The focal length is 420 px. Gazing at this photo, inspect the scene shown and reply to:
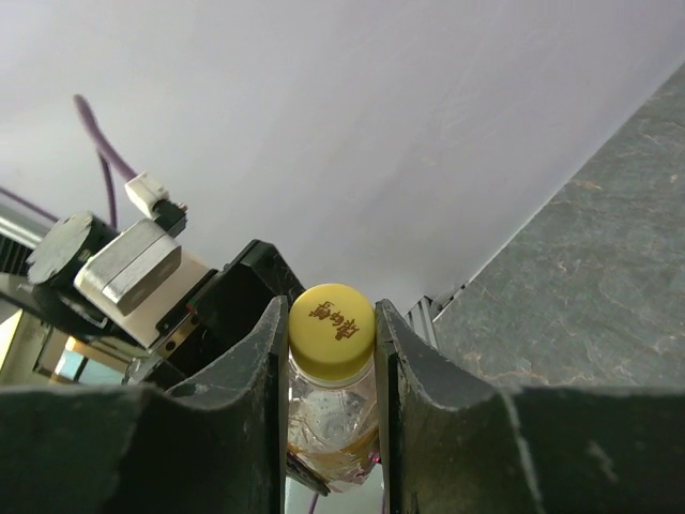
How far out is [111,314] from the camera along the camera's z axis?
221 mm

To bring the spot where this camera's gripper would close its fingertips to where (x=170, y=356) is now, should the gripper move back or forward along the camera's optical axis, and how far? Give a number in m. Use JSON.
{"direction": "forward", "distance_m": 0.091}

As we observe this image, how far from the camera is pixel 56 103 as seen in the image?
2.132 ft

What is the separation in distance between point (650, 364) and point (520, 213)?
0.39 meters

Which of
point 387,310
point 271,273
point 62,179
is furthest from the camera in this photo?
point 62,179

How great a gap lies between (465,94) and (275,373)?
0.62 meters

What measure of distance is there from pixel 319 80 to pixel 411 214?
0.866 feet

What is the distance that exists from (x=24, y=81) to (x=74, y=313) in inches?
22.02

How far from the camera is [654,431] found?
32 mm

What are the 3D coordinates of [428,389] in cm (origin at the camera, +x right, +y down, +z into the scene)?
(1.6, 2.3, 7.5)

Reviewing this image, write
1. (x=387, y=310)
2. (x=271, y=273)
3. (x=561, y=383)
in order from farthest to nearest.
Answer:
(x=561, y=383)
(x=271, y=273)
(x=387, y=310)

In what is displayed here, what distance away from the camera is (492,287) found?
24.98 inches

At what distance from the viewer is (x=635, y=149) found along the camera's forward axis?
20.65 inches

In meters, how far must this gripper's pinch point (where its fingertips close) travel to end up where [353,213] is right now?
0.59

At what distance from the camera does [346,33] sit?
0.59m

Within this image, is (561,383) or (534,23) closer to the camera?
(561,383)

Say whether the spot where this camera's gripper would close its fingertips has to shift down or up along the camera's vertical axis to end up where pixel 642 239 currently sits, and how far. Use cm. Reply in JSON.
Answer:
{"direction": "up", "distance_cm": 3.8}

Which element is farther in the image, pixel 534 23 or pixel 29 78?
pixel 29 78

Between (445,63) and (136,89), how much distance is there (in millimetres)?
468

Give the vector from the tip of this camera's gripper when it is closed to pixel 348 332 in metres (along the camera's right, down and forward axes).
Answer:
(0.005, 0.006, -0.017)

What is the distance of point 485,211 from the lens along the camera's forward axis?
0.72 metres

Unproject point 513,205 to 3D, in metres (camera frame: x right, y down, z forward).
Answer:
(0.292, -0.090, 0.708)

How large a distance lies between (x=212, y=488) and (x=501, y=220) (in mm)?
731

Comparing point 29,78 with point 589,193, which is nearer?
point 589,193

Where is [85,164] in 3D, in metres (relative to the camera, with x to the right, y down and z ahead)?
(-0.429, -0.158, 0.698)

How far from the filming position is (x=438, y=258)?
765 millimetres

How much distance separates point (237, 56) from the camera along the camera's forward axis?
611 millimetres
